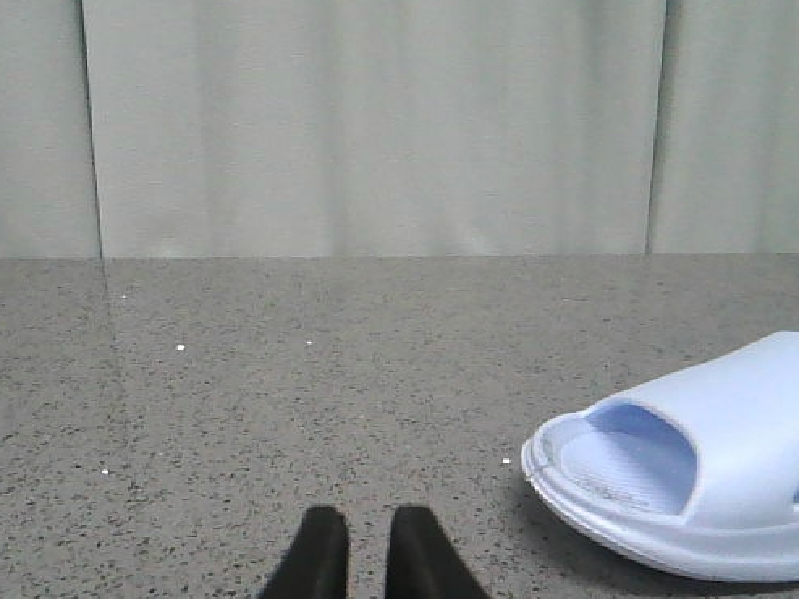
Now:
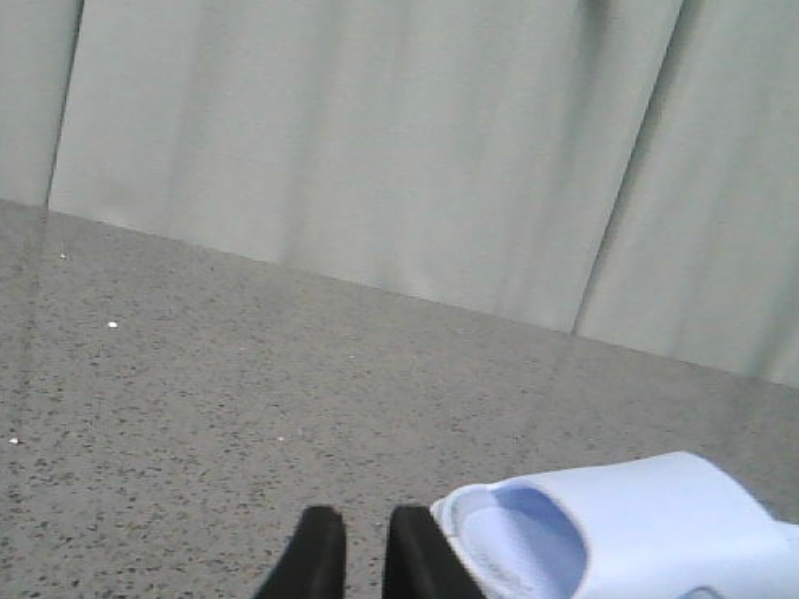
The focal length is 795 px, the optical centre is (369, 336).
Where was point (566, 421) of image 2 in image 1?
[656, 338]
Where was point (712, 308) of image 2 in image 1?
[790, 191]
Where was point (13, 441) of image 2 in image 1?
[104, 472]
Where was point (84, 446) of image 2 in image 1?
[172, 462]
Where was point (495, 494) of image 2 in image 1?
[589, 419]
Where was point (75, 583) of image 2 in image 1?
[184, 589]
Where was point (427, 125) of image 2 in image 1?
[445, 80]
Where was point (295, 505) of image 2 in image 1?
[387, 476]
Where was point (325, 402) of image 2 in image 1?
[401, 373]
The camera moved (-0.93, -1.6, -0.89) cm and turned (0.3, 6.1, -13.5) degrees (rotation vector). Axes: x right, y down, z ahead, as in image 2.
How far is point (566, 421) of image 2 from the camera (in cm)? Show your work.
In image 1: (656, 338)
Lens distortion: small
Corrected for the turn = (656, 338) rotated by (-0.3, -6.1, 13.5) degrees = (556, 397)
Shift in y = 397 - 421 = -24 px
Pixels from centre = 397 - 336 = 61 px
Depth = (focal length * move down - pixels from centre * move ahead) / shift = (795 * (-1.6) - 61 * (-0.89)) / (-24) = (-1272 - (-54.29)) / (-24) = -1217.71 / (-24) = 50.7 cm
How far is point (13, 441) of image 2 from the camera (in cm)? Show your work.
In image 1: (104, 472)
Lens distortion: small
Corrected for the turn = (104, 472) rotated by (-0.3, -6.1, 13.5) degrees = (-20, 404)
Shift in y = 404 - 441 = -37 px
Pixels from centre = 404 - 336 = 68 px
Depth = (focal length * move down - pixels from centre * move ahead) / shift = (795 * (-1.6) - 68 * (-0.89)) / (-37) = (-1272 - (-60.52)) / (-37) = -1211.48 / (-37) = 32.7 cm
